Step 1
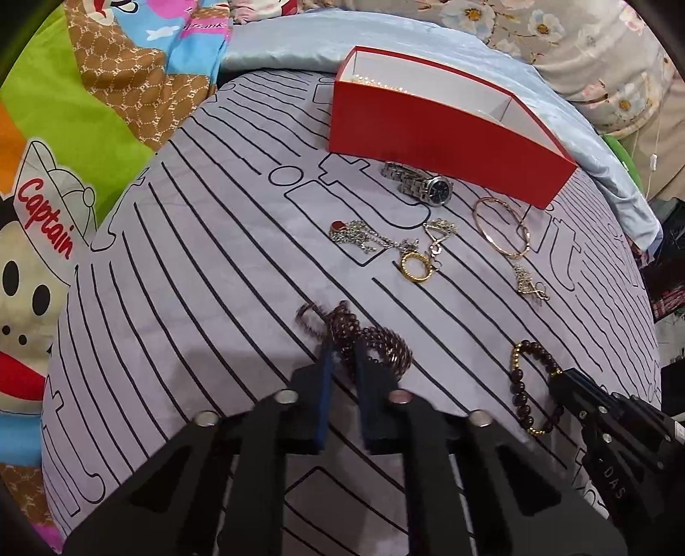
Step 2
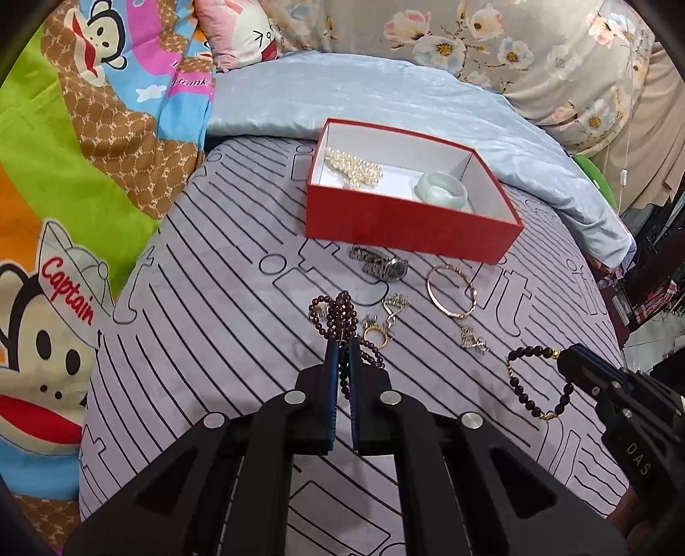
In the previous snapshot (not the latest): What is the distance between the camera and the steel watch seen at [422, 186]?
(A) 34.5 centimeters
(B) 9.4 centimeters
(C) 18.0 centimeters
C

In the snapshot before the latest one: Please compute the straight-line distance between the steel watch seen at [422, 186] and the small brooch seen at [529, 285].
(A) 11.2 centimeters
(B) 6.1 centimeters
A

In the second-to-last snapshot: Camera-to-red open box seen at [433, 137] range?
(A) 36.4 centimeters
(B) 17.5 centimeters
B

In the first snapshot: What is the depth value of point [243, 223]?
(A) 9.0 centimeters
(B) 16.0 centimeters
B

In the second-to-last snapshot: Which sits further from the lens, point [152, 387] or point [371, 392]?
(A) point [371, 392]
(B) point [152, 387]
B

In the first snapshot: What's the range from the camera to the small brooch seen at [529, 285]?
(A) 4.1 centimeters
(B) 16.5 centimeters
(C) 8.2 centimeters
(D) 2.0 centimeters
B

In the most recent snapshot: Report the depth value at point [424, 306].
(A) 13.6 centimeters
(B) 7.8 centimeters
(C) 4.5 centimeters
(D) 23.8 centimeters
D

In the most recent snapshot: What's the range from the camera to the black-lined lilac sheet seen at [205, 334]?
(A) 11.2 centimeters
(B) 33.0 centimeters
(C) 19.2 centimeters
C

